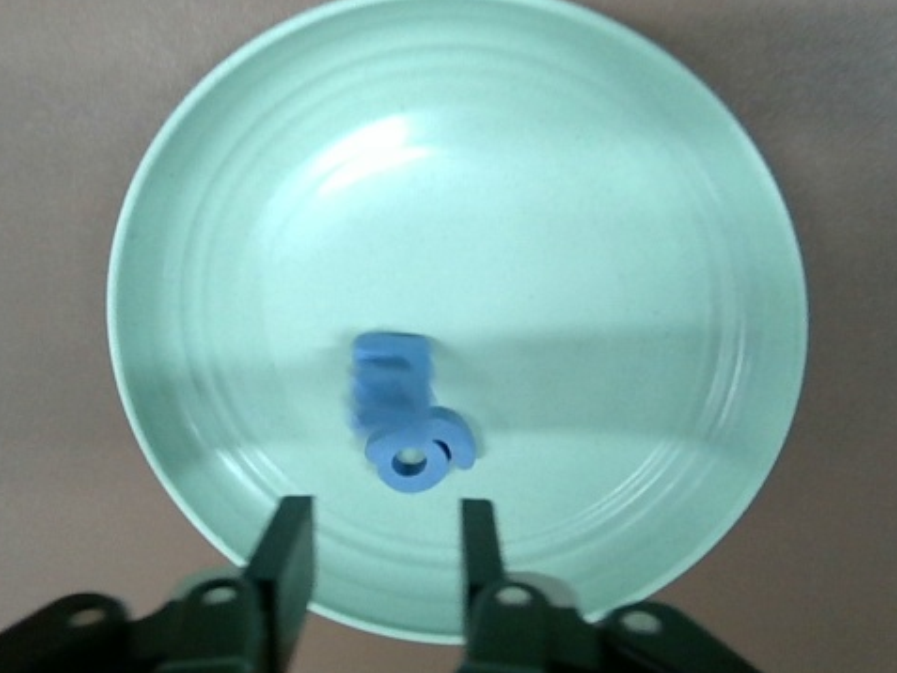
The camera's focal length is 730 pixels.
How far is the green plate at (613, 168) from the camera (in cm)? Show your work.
Actual span ≈ 19.7 cm
Edge pixels: (115, 375), (796, 244)
Span in the image = sqrt((796 - 115)^2 + (375 - 244)^2) = 693 px
Distance = focal length * actual span / span in the image = 730 * 19.7 / 693 = 20.8 cm
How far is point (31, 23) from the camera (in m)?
0.22
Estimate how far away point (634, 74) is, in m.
0.19
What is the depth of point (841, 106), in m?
0.21
